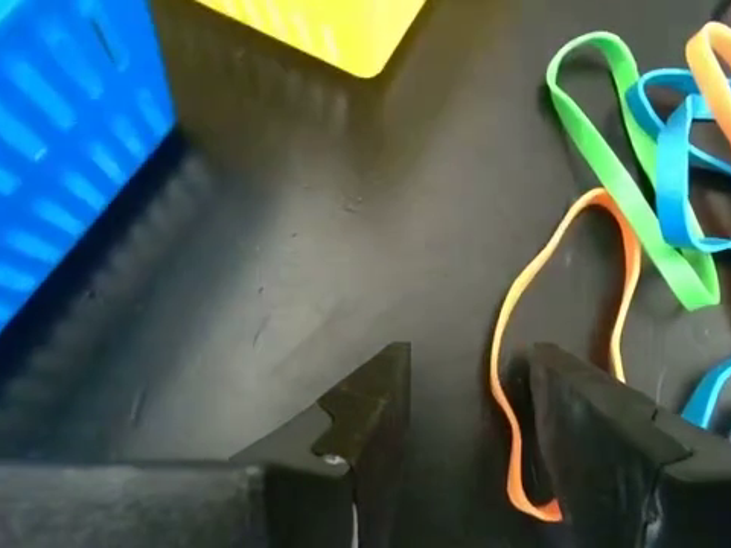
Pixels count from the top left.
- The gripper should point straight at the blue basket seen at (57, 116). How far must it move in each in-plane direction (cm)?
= left by 7.1, up by 5.3
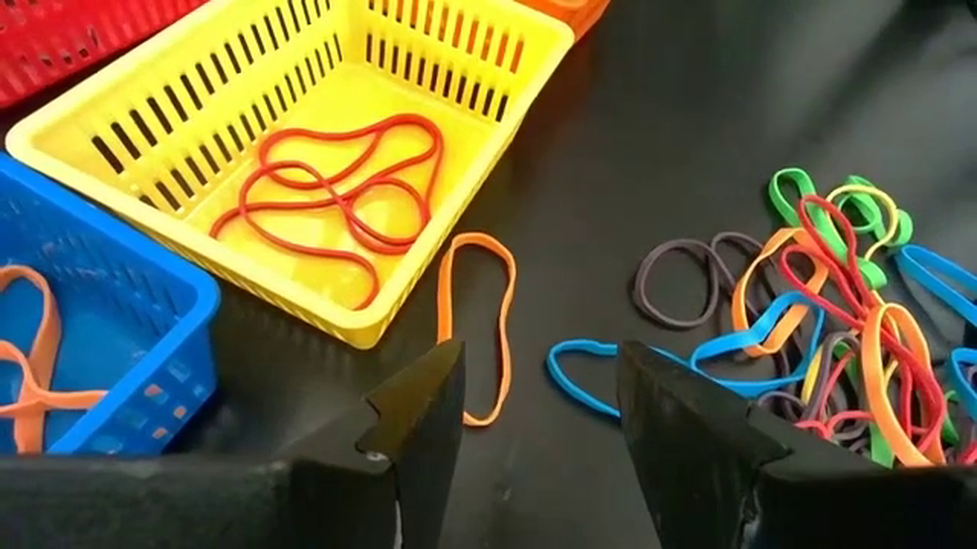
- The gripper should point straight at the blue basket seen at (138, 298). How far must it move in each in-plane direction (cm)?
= left by 11.3, up by 0.2
